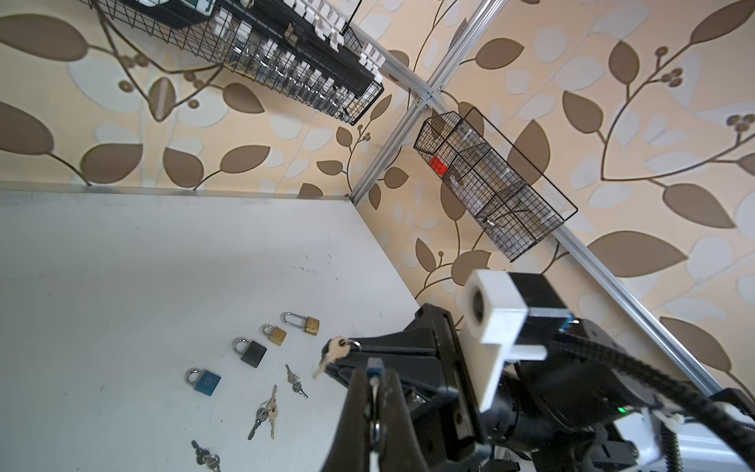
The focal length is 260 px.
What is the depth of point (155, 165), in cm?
50.8
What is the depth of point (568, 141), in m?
0.606
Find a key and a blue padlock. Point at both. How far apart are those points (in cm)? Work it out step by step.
Key: pixel (263, 410), depth ~ 39.8 cm
Blue padlock: pixel (205, 386), depth ~ 37.1 cm
Gap in the image plane ~ 8.6 cm
Depth gap = 39.8 - 37.1 = 2.7 cm
Distance = sqrt(gap in the image plane**2 + depth gap**2) = sqrt(8.6**2 + 2.7**2) = 9.0 cm
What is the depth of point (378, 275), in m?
0.771
